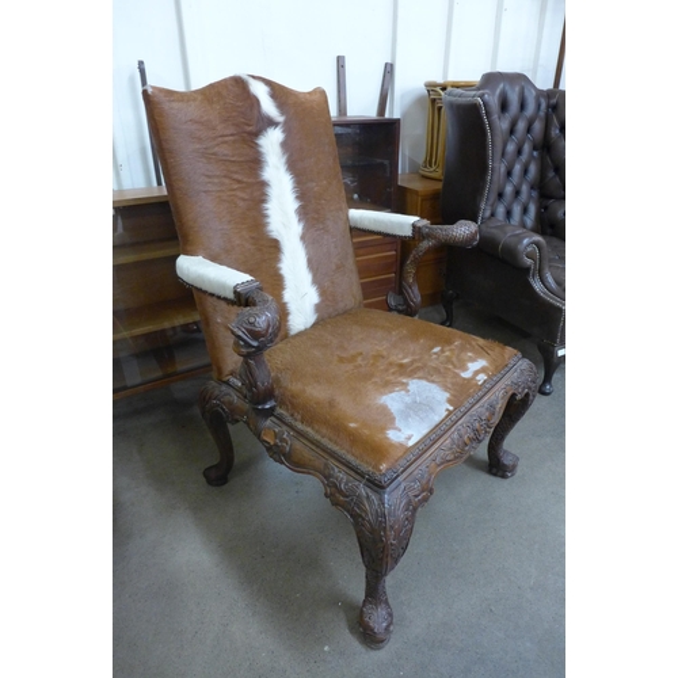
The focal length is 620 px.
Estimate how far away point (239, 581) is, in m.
1.607
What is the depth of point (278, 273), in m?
1.738
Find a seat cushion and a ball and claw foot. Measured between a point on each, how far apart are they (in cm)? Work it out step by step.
Seat cushion: pixel (380, 381), depth ≈ 149.4 cm
Ball and claw foot: pixel (376, 613), depth ≈ 143.3 cm
Offset in the image plane ≈ 53.2 cm
Depth offset = 149.4 - 143.3 = 6.1 cm
Distance = sqrt(offset in the image plane^2 + depth offset^2) = sqrt(53.2^2 + 6.1^2) = 53.5 cm
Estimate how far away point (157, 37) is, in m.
2.168
